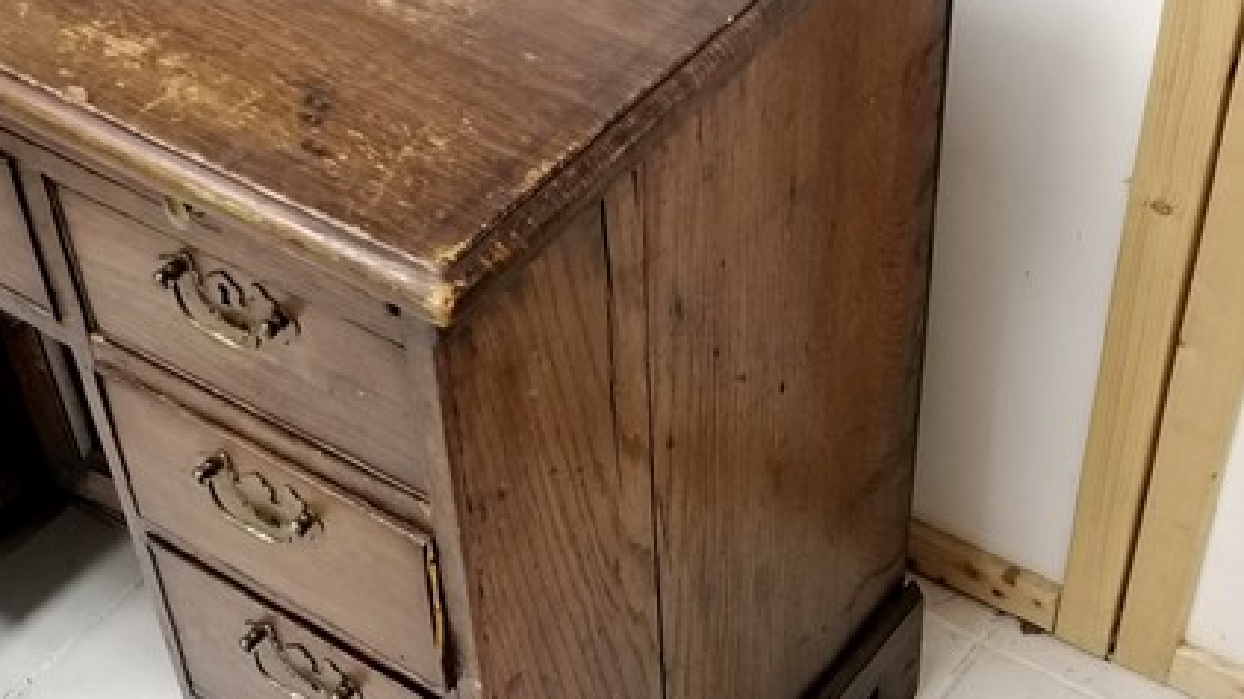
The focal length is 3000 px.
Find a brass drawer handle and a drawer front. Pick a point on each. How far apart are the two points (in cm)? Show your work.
Brass drawer handle: at (222, 305), depth ≈ 158.7 cm
Drawer front: at (252, 331), depth ≈ 157.9 cm
Gap across the image ≈ 2.2 cm
Depth gap = 158.7 - 157.9 = 0.8 cm
Total distance = √(gap across the image² + depth gap²) = √(2.2² + 0.8²) = 2.3 cm
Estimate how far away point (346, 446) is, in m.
1.589
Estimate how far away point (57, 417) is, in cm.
230.0
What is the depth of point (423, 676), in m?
1.680
